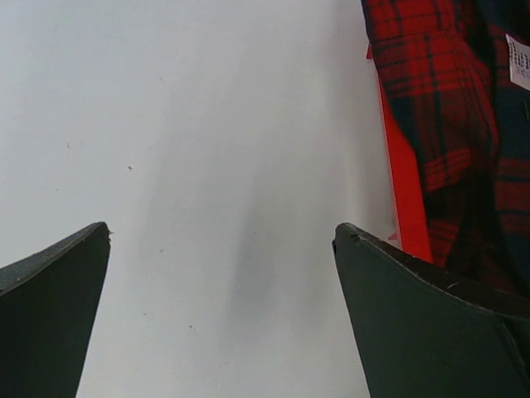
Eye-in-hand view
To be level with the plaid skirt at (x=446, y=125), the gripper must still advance 3.1 in.
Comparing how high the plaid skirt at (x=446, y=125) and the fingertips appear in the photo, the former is higher.
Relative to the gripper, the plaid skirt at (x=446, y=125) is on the right.
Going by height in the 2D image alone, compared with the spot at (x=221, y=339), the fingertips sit higher.
